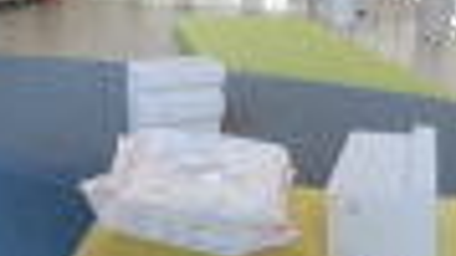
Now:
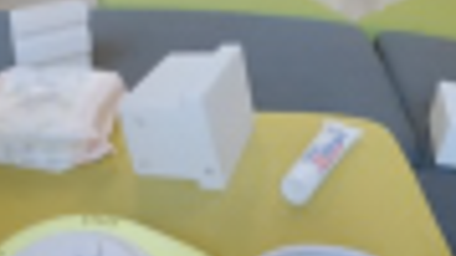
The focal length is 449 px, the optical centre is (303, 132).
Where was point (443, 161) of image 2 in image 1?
out of view
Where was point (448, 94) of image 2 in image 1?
out of view
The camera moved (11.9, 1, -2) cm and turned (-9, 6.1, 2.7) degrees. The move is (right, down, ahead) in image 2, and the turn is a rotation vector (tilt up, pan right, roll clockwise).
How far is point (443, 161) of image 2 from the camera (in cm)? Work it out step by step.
Match in image 1: out of view, so can't triangulate
Depth by eye ≈ 47.4 cm
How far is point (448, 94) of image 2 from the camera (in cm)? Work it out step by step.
Match in image 1: out of view, so can't triangulate
Depth by eye ≈ 49.4 cm
